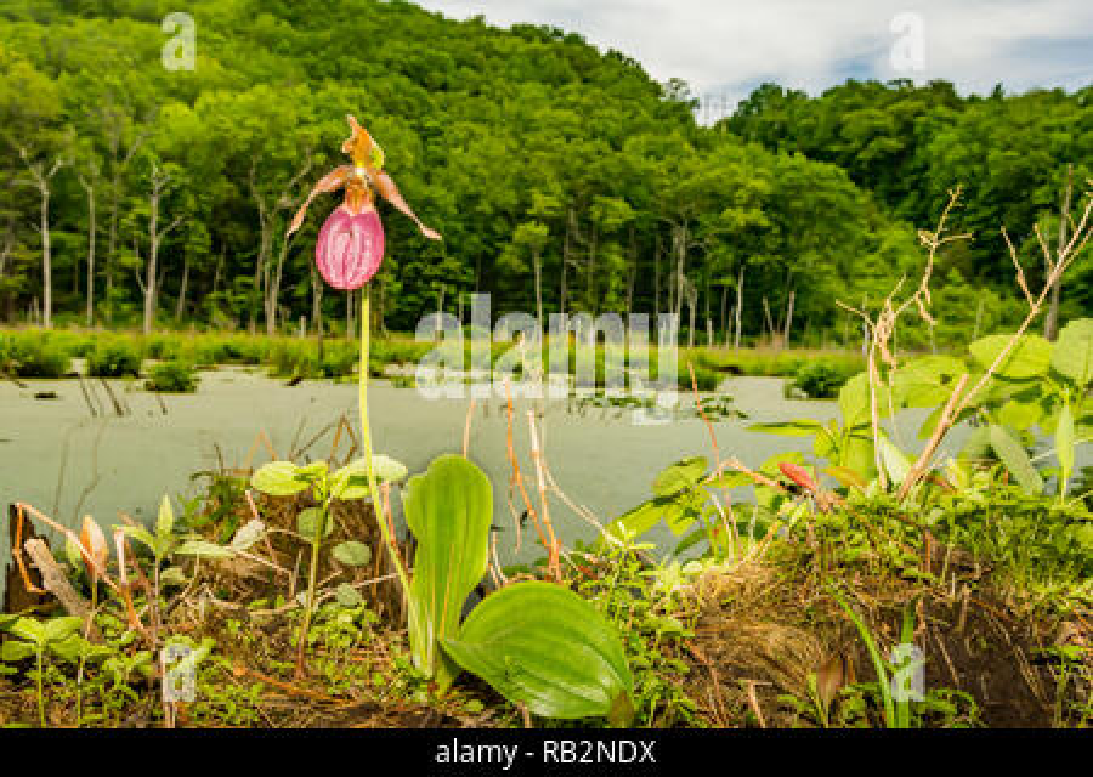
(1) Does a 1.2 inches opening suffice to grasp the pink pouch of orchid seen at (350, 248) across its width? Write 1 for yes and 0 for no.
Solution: 0
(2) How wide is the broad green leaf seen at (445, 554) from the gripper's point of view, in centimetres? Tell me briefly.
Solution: The broad green leaf seen at (445, 554) measures 5 centimetres across.
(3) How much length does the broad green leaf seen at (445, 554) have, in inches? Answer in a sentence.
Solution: Tip to tip, the broad green leaf seen at (445, 554) measures about 6 inches.
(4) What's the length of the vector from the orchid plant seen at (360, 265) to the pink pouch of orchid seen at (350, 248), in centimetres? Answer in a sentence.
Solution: Going straight from the orchid plant seen at (360, 265) to the pink pouch of orchid seen at (350, 248) covers 1 centimetre.
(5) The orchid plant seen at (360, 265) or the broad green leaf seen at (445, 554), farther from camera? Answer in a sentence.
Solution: Seen from the camera, of the orchid plant seen at (360, 265) and the broad green leaf seen at (445, 554) the further one is the broad green leaf.
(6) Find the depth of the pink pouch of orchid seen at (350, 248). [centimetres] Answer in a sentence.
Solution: The pink pouch of orchid seen at (350, 248) is at a depth of 42 centimetres.
